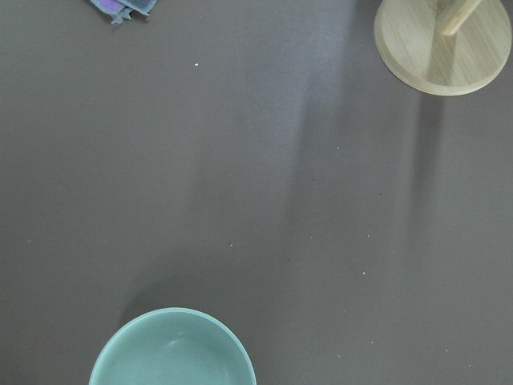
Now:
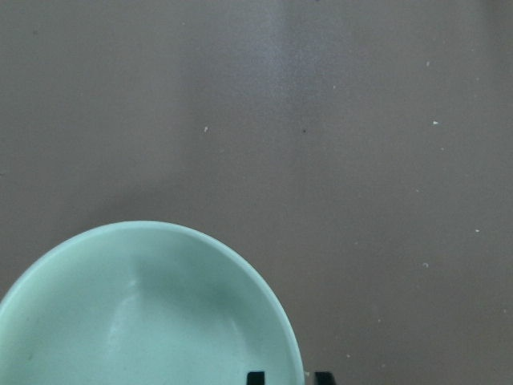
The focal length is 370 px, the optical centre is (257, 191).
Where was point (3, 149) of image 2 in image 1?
[107, 229]
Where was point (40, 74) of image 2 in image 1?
[138, 186]
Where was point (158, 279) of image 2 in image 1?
[188, 333]
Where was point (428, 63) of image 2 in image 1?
[368, 235]
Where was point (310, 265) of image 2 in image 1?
[274, 341]
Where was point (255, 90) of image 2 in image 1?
[265, 227]
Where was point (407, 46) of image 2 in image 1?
[358, 222]
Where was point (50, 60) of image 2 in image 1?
[146, 179]
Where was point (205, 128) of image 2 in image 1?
[231, 245]
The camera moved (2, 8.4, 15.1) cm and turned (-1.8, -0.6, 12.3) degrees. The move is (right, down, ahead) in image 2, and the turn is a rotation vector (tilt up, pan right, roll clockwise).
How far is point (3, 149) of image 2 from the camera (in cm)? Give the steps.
Match in image 1: (107, 229)
Lens distortion: small
Corrected for the turn = (107, 229) rotated by (1.8, 0.6, -12.3) degrees = (122, 248)
Disparity in x = 122 − 3 = 119 px
Pixels from centre = 122 − 257 = -135 px
Depth = (focal length × move right − pixels from centre × move ahead) ÷ disparity = (370 × 2 − (-135) × 15.1) ÷ 119 = (740 − (-2038.5)) ÷ 119 = 2778.5 ÷ 119 = 23.3 cm
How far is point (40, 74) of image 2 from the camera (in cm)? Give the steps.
Match in image 1: (138, 186)
Lens distortion: small
Corrected for the turn = (138, 186) rotated by (1.8, 0.6, -12.3) degrees = (143, 199)
Disparity in y = 199 − 74 = 125 px
Pixels from centre = 199 − 191 = 8 px
Depth = (focal length × move down − pixels from centre × move ahead) ÷ disparity = (370 × 8.4 − 8 × 15.1) ÷ 125 = (3108 − 120.8) ÷ 125 = 2987.2 ÷ 125 = 23.9 cm
